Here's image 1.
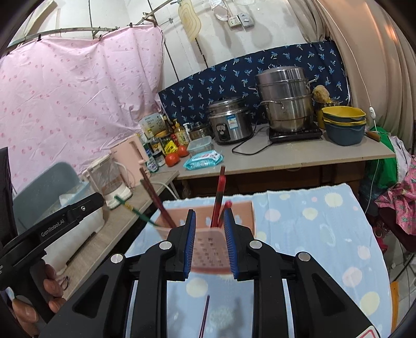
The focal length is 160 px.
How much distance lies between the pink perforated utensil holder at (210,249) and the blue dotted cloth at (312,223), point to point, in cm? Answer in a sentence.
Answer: The blue dotted cloth at (312,223) lies at a distance from the pink perforated utensil holder at (210,249) of about 26 cm.
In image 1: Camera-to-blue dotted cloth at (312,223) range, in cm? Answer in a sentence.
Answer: The distance from the camera to the blue dotted cloth at (312,223) comes out to 33 cm.
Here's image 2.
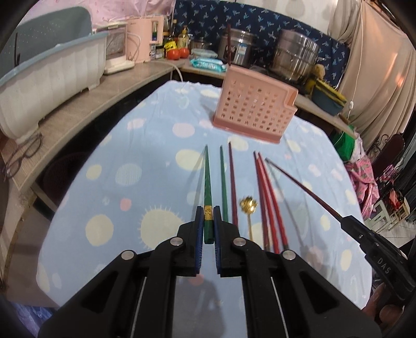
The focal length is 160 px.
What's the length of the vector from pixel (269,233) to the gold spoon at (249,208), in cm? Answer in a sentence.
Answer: The actual distance between pixel (269,233) and the gold spoon at (249,208) is close to 5 cm.
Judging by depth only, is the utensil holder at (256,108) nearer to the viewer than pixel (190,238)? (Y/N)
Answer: N
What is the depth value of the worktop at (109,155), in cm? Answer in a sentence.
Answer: The worktop at (109,155) has a depth from the camera of 26 cm.
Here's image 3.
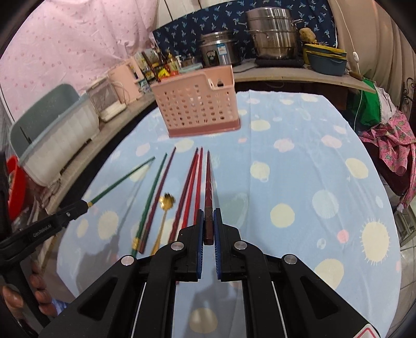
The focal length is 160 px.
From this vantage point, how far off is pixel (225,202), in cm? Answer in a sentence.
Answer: Looking through the camera, pixel (225,202) is about 23 cm away.
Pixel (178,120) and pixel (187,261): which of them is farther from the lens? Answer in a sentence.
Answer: As for pixel (178,120) and pixel (187,261), the farther away is pixel (178,120).
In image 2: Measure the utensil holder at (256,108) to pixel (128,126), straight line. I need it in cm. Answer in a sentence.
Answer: Going straight from the utensil holder at (256,108) to pixel (128,126) covers 29 cm.
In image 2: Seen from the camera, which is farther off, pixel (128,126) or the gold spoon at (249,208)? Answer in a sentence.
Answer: Out of pixel (128,126) and the gold spoon at (249,208), the one further from the camera is pixel (128,126).
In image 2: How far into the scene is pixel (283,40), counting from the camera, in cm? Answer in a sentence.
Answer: Pixel (283,40) sits 62 cm from the camera.
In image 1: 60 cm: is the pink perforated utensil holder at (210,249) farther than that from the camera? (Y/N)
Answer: N
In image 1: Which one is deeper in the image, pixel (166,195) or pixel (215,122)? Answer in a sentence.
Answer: Comparing how far pixel (215,122) and pixel (166,195) are from the camera, the farther is pixel (215,122).
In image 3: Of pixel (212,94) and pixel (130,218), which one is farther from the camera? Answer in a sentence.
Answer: Checking pixel (130,218) against pixel (212,94), the farther from the camera turns out to be pixel (212,94).
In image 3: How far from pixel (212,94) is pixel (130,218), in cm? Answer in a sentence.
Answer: The distance separating pixel (130,218) and pixel (212,94) is roughly 29 cm.
